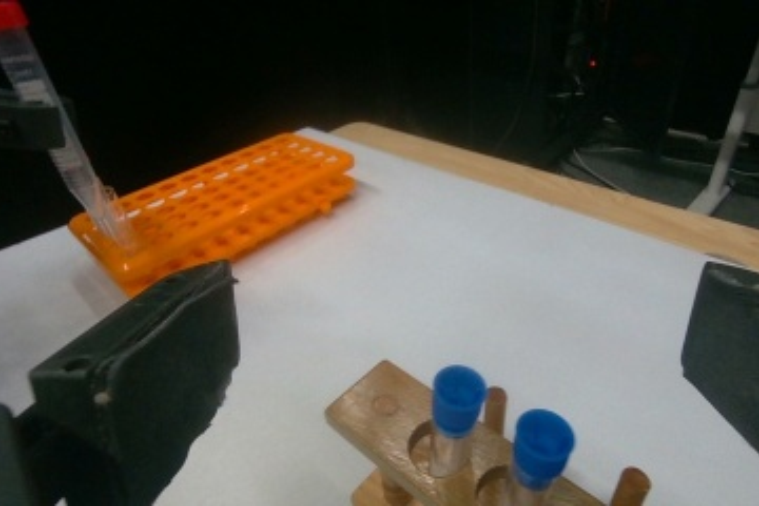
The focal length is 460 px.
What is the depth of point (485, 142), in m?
1.696
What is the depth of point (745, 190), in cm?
161.4
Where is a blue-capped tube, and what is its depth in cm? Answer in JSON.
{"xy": [458, 386], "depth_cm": 13.8}
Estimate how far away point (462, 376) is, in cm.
14.1
